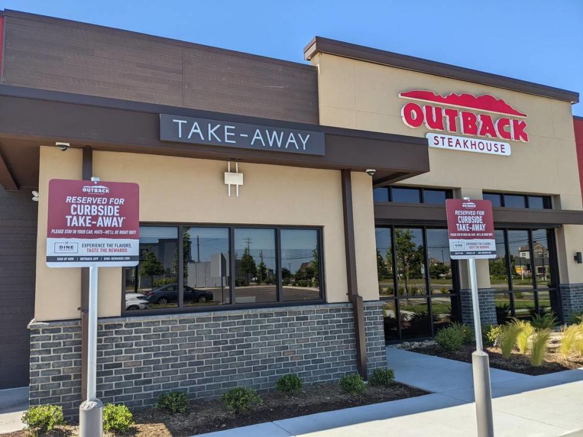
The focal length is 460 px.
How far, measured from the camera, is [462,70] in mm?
13289

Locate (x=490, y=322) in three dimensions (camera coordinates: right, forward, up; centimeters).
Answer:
(557, 1289, -291)

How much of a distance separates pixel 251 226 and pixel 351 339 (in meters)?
2.82

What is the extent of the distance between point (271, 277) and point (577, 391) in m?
5.50

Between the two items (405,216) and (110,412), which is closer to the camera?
(110,412)

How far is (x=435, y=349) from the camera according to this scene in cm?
1125

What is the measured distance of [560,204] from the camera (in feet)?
48.4

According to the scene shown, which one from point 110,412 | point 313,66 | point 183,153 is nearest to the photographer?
point 110,412

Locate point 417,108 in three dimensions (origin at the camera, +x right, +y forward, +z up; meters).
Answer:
(3.41, 12.47, 2.96)

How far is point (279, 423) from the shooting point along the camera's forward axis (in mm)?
6398

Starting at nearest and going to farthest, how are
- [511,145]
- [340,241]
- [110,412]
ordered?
1. [110,412]
2. [340,241]
3. [511,145]

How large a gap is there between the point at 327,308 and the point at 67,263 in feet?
17.4

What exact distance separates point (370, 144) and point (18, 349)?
7.72 meters

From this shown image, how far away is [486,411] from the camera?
5.08 meters

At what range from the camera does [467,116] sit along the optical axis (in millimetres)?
13242

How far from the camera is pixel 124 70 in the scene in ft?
29.3

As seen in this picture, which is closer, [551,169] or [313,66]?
[313,66]

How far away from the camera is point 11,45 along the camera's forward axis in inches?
324

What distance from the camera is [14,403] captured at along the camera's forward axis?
7703mm

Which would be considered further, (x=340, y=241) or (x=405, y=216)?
(x=405, y=216)

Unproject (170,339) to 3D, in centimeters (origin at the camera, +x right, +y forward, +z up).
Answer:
(-187, 715, -188)

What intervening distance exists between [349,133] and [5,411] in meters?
7.33

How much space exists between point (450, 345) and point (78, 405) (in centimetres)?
806
